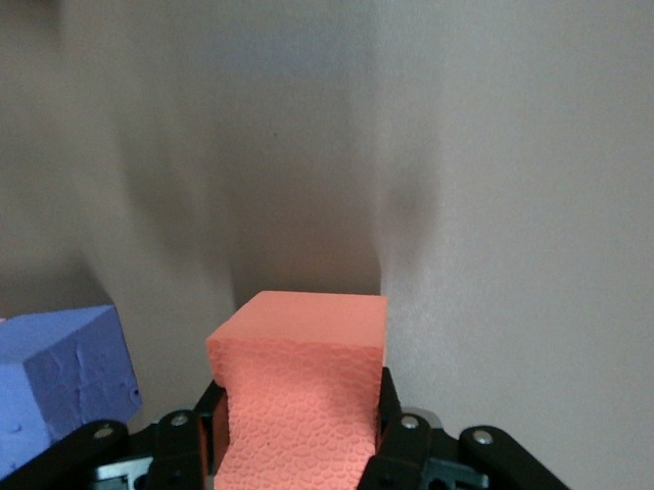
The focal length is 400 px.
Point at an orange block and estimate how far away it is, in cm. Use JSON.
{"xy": [296, 359], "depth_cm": 13.0}
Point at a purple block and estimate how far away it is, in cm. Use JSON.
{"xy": [66, 373], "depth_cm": 17.3}
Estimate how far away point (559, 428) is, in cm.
20.6
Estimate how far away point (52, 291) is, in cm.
20.9
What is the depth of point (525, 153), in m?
0.173
